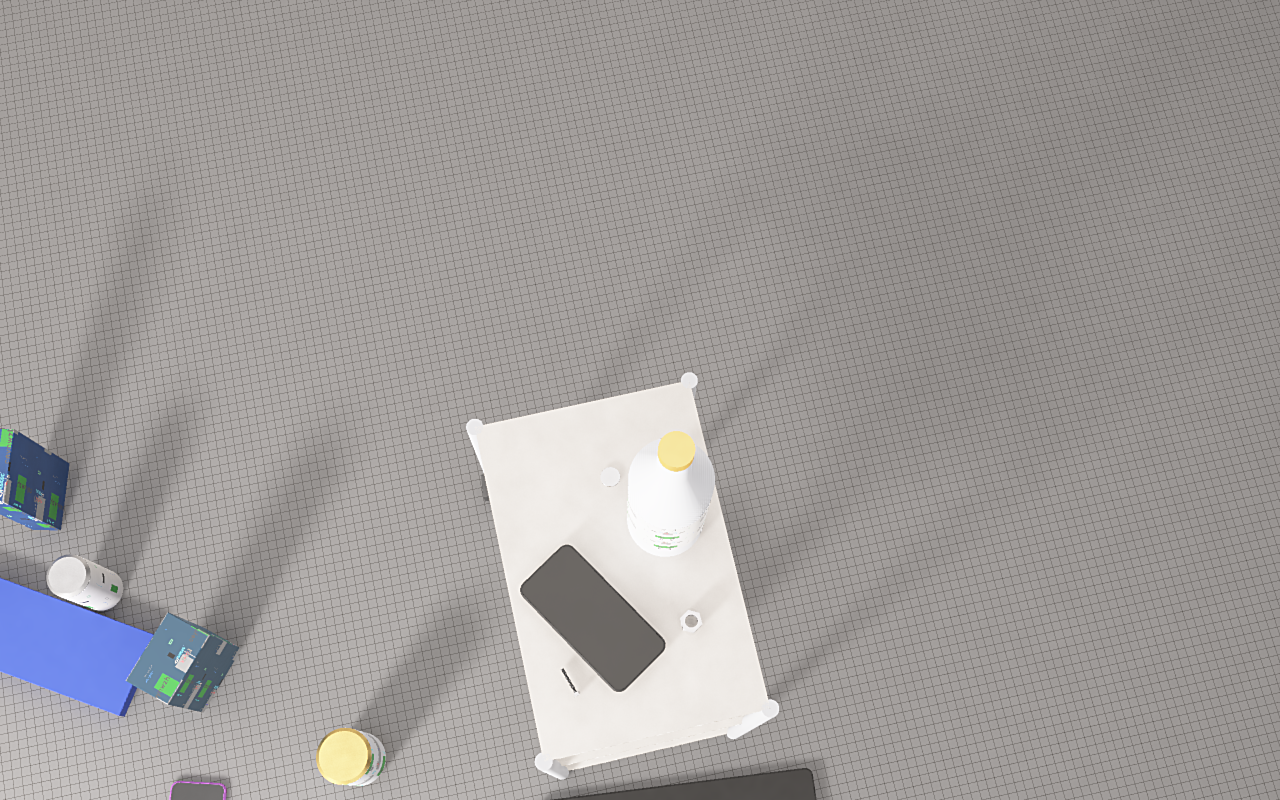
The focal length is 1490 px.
Input: Is the phone at (593, 618) further back in the scene than pixel (998, 799)?
Output: No.
Input: Identify the one closer to the camera: pixel (375, 766) or the bottle at (669, 494).
Output: The bottle at (669, 494).
Input: What's the distance to the box at (31, 482) from the camera position?
Output: 6.1 ft.
Input: Pixel (409, 422): more than 10 ft from the lens or not?
Output: No.
Input: Give me the depth of pixel (889, 204).
Output: 6.9 ft.
Input: If I'm looking through this camera, how far away is pixel (868, 297)?
Output: 6.8 ft.
Input: Estimate how far from the lens pixel (473, 474) is.
Output: 6.5 ft.
